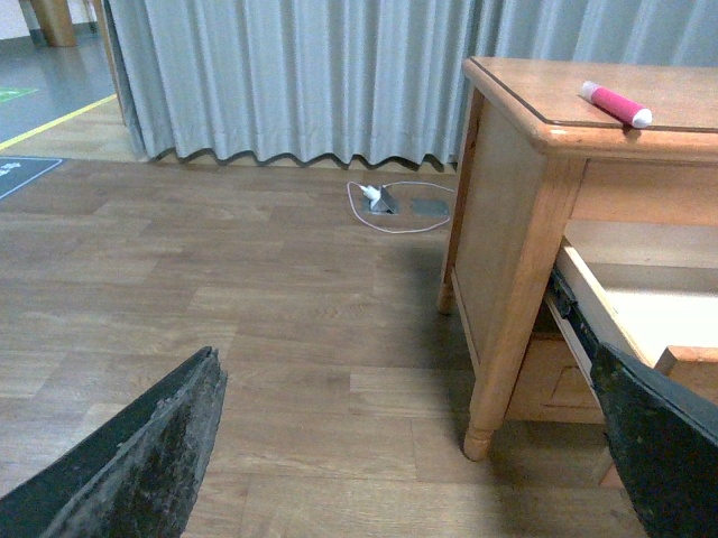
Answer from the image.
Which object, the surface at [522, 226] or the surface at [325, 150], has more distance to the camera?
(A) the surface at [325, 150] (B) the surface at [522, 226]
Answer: (A) the surface at [325, 150]
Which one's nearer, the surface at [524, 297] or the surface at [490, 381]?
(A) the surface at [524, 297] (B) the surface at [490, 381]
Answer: (A) the surface at [524, 297]
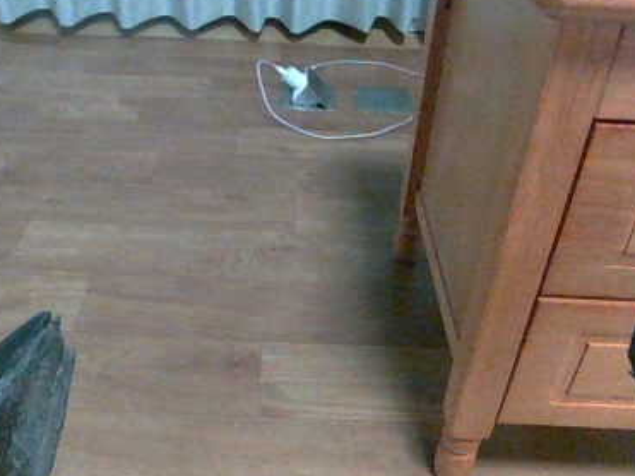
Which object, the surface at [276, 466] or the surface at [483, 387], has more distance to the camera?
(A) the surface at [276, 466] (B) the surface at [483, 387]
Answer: (A) the surface at [276, 466]
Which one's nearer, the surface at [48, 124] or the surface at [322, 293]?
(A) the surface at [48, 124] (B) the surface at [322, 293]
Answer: (B) the surface at [322, 293]
